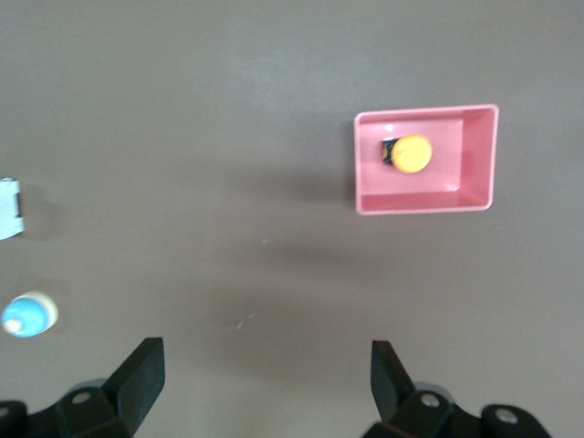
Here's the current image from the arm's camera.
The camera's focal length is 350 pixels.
jaw alignment to the yellow button (m)	right by 0.134, then up by 0.108
sideways offset of the pink bin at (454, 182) from fingertips (m)	right by 0.215
jaw tips to the pink bin forward along the approach axis (m)	0.286
